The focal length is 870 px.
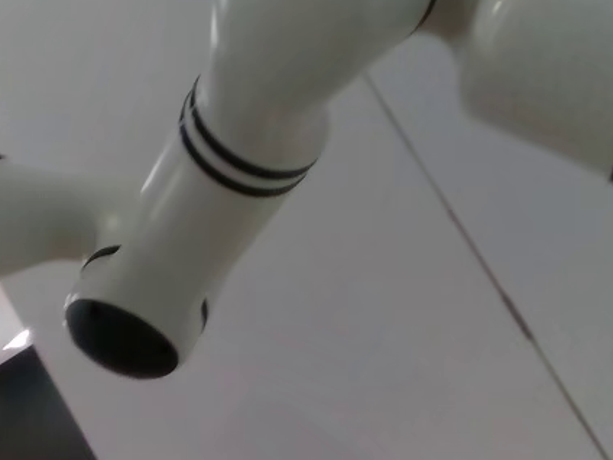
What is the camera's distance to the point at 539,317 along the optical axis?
75.6 cm

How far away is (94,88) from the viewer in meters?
0.748

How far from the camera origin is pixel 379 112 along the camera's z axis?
0.745 metres

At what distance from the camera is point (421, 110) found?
74.5 cm

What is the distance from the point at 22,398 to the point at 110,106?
2815mm

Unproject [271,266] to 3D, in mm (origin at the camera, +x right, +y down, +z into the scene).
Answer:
(-31, 32, 759)

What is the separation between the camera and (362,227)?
2.480ft

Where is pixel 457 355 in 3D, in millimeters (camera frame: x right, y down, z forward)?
(129, 107, 762)

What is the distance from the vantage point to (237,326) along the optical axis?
76.3cm

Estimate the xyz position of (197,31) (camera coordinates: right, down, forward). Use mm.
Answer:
(-93, -170, 743)

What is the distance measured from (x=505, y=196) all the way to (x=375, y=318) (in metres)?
0.152

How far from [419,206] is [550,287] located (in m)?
0.130

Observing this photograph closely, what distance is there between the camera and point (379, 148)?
74.9 cm

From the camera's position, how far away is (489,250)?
2.516ft

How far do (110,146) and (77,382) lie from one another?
213mm

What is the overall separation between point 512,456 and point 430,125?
30.0cm

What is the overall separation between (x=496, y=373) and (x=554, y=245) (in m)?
0.120

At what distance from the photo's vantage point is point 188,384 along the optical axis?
0.775 meters
